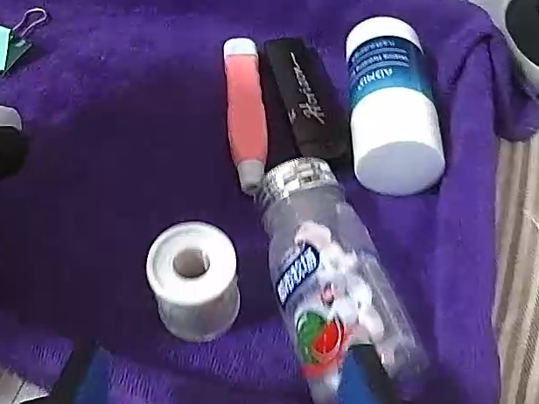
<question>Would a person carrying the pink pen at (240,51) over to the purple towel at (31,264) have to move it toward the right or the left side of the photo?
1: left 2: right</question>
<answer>1</answer>
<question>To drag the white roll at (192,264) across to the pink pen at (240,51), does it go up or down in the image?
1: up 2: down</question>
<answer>1</answer>
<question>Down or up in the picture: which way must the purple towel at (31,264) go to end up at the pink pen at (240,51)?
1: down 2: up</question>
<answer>2</answer>
